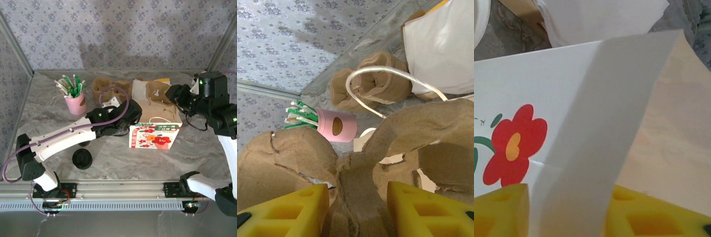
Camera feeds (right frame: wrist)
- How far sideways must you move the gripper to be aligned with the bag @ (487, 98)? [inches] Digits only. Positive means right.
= -1.7
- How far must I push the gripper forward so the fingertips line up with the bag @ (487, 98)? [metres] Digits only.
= 0.079
